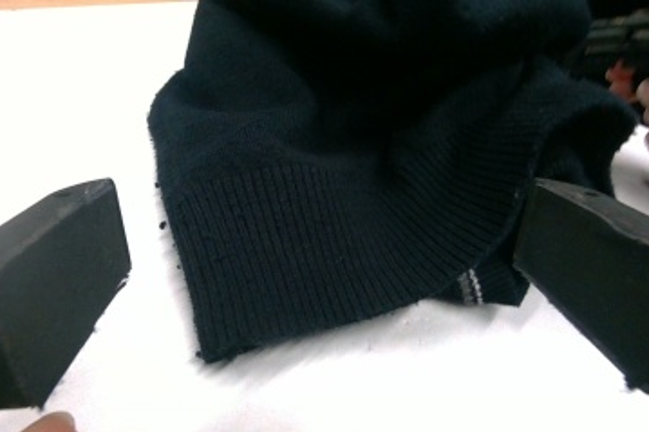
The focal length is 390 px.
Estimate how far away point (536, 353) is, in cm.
16.3
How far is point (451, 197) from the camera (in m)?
0.173
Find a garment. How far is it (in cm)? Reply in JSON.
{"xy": [362, 122], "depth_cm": 20.9}
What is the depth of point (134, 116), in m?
0.241
